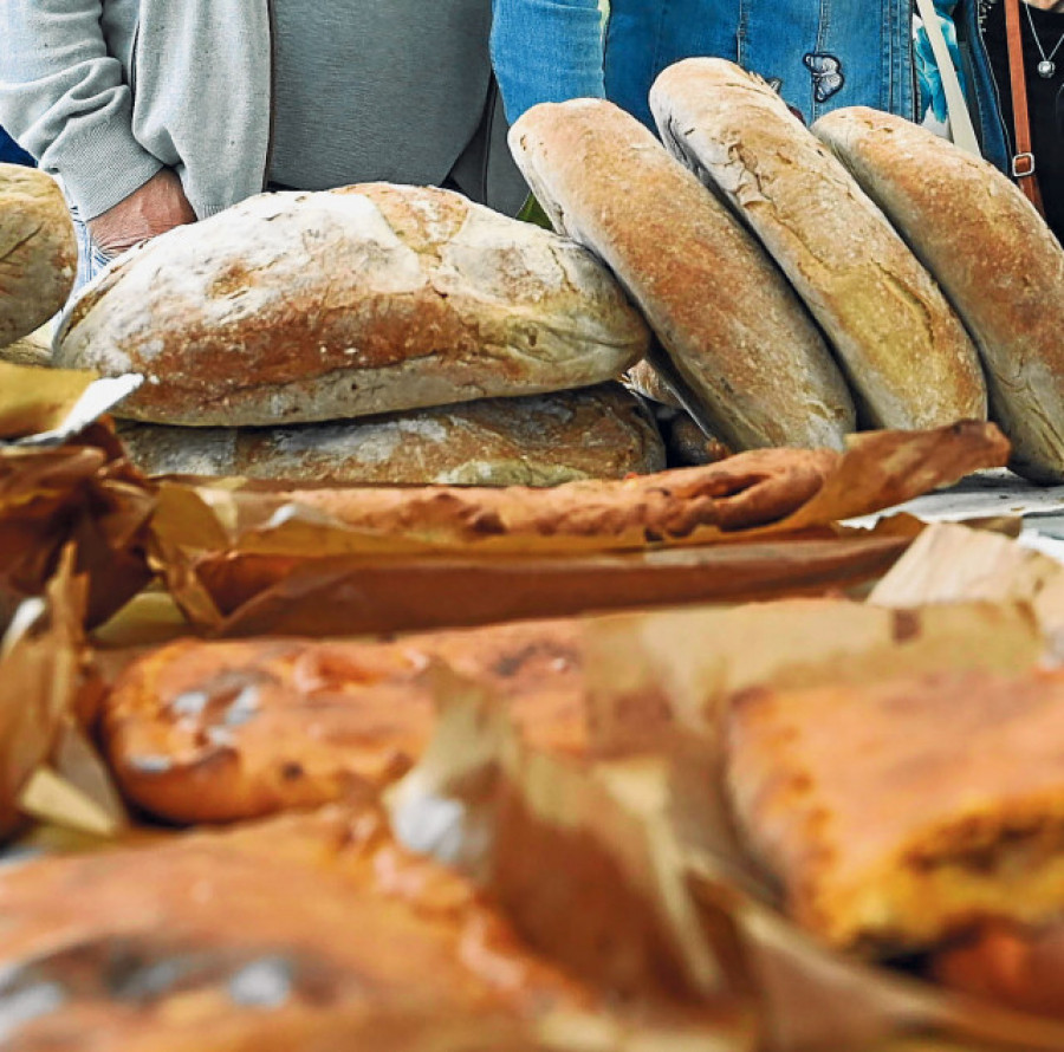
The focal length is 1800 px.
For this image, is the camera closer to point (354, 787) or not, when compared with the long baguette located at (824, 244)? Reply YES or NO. YES
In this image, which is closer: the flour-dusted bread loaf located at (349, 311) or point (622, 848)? point (622, 848)
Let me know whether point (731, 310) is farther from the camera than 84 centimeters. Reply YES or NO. YES
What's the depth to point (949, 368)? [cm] 115.8 centimeters
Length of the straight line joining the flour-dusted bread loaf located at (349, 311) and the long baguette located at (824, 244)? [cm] 30.3 centimeters
